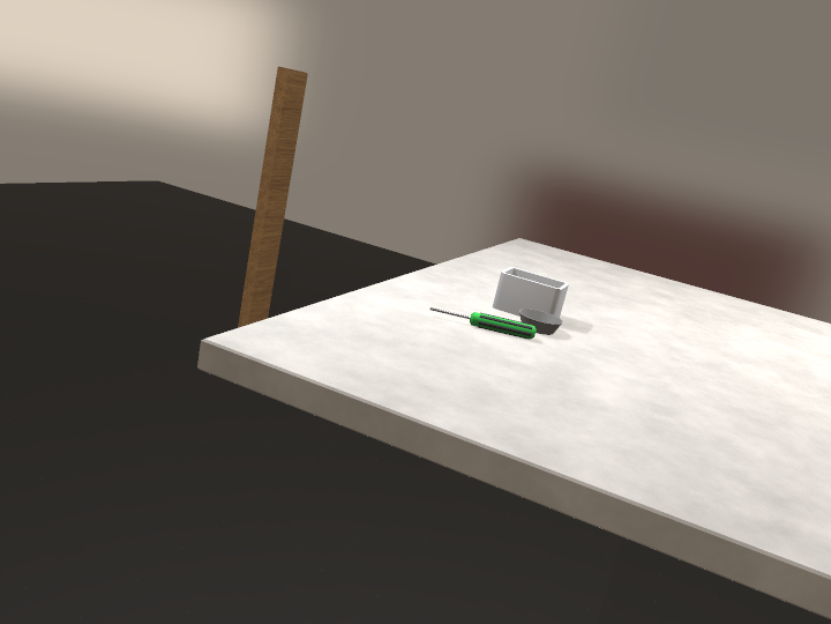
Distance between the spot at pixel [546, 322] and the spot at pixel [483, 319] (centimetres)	8.5 cm
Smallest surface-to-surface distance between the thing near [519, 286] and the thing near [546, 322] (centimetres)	0.6 cm
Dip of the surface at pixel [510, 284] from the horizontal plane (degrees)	90 degrees
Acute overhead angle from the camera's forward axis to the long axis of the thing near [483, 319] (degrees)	87 degrees
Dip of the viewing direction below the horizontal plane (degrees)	16 degrees
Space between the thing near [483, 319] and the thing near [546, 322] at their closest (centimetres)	2.1 cm
